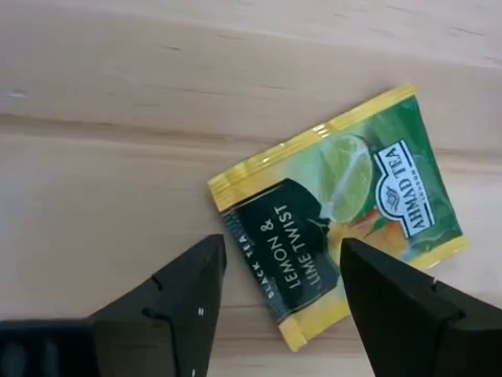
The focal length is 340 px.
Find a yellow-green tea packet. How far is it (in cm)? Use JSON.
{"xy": [334, 215], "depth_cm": 11.6}
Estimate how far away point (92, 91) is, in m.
0.098
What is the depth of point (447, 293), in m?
0.069
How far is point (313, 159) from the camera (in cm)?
11.3
